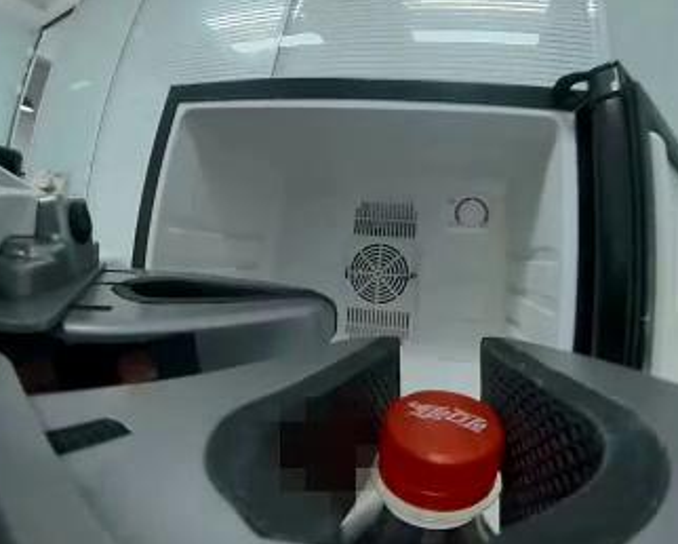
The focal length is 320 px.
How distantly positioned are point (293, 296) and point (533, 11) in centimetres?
106.0

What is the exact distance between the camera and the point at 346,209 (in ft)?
1.530

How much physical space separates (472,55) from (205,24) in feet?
3.789

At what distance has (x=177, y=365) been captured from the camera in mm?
118

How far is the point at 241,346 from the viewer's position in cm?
13.1

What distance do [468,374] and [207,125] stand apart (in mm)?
447

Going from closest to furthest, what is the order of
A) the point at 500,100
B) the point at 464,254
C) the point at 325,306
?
the point at 325,306, the point at 500,100, the point at 464,254

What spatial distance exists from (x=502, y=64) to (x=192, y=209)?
863 mm

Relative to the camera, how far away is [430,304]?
43.5 centimetres

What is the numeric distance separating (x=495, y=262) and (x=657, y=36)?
38.23 inches

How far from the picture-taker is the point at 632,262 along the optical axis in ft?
0.493

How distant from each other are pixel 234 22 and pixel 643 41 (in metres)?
1.510

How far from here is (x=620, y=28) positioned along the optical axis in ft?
1.624

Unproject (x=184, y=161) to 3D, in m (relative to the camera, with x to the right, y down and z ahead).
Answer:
(-0.168, -0.105, 0.325)

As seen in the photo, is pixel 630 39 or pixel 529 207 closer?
pixel 529 207

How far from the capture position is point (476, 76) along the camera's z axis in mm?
718

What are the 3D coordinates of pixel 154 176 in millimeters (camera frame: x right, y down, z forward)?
(-192, -85, 315)

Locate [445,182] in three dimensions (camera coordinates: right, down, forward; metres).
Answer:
(0.145, -0.122, 0.412)

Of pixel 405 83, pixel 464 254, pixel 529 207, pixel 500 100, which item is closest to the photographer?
pixel 500 100

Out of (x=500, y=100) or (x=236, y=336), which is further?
(x=500, y=100)

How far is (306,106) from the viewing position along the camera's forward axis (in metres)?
0.258

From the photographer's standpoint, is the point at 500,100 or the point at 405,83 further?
the point at 405,83

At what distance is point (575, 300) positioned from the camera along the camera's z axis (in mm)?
196
